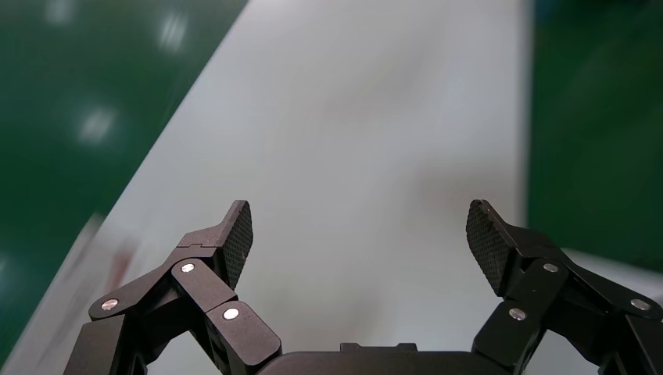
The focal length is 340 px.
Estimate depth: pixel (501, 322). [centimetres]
8.1 centimetres, roughly.
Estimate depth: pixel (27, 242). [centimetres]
37.3 centimetres, roughly.
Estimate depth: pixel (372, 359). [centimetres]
7.1 centimetres, roughly.
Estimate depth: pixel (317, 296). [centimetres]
37.5 centimetres, roughly.
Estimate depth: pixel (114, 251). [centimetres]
37.8 centimetres, roughly.
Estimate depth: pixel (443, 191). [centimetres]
44.3 centimetres, roughly.
